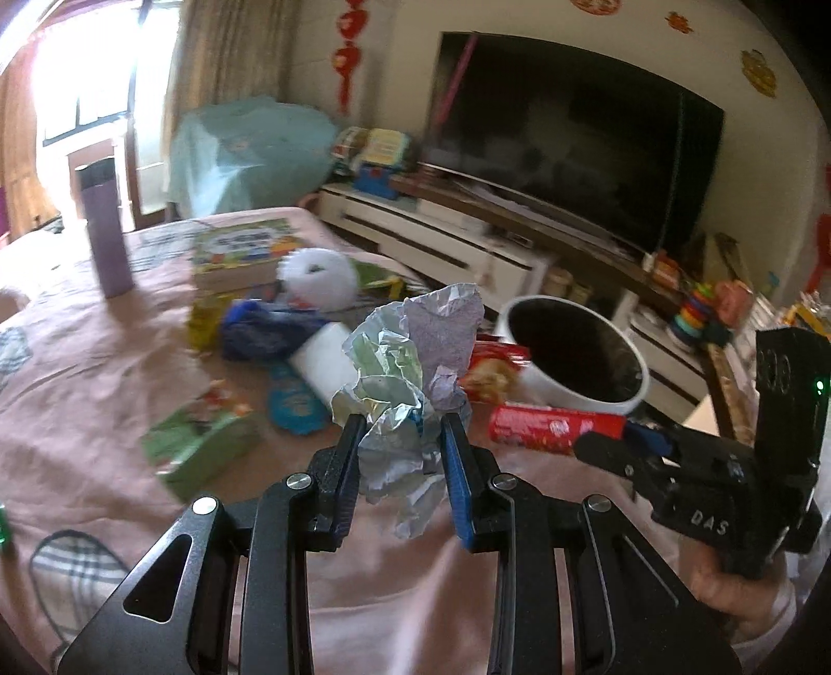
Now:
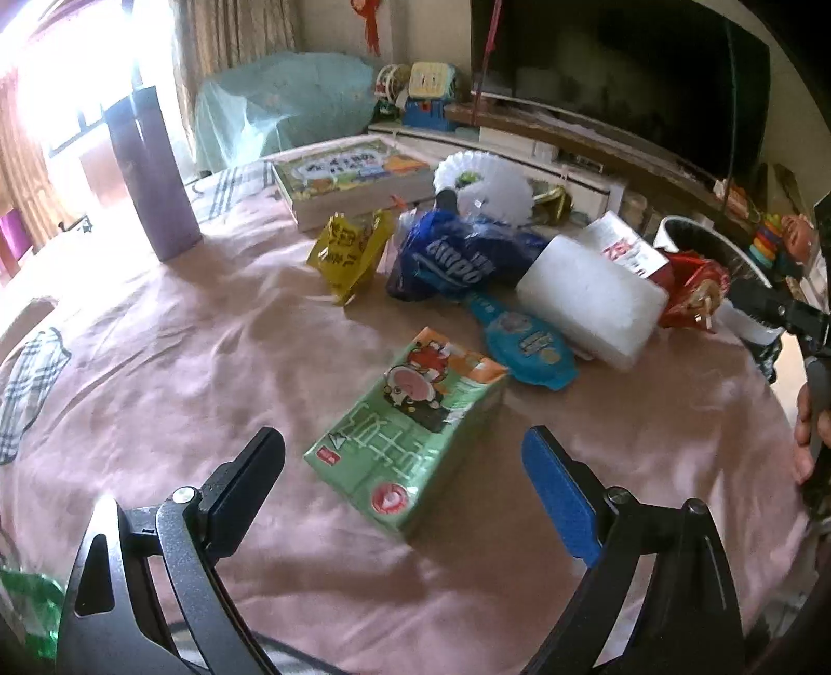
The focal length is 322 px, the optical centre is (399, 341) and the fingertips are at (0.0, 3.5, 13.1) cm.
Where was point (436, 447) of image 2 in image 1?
[196, 445]
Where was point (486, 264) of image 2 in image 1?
[281, 341]
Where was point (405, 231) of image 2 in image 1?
[225, 314]
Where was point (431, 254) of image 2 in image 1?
[238, 332]
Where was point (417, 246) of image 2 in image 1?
[227, 326]
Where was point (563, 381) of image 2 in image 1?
[305, 430]
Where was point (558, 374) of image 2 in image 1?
[304, 424]
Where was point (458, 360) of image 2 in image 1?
[231, 401]
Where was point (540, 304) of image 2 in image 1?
[300, 373]
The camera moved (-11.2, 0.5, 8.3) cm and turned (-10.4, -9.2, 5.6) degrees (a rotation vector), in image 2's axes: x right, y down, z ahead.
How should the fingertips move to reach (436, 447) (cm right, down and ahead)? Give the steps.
Match in image 1: (196, 445)
Lens distortion: too large to triangulate
Depth ≈ 11.7 cm
Right of the camera ≈ 1.4 cm
Down from the camera ≈ 4.0 cm
Offset = (right, down, depth) − fingertips = (1.4, 4.0, 11.7) − (0.0, 3.5, 13.1) = (1.4, 0.5, -1.4) cm
If I closed now, would that point be between the fingertips? yes
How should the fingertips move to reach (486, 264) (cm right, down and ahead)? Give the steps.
Match in image 1: (281, 341)
Lens distortion: too large to triangulate
Depth ≈ 18.3 cm
Right of the camera ≈ 5.2 cm
Down from the camera ≈ -4.6 cm
Offset = (right, down, depth) − fingertips = (5.2, -4.6, 18.3) − (0.0, 3.5, 13.1) = (5.2, -8.1, 5.2) cm
If I closed now, would that point be between the fingertips? no
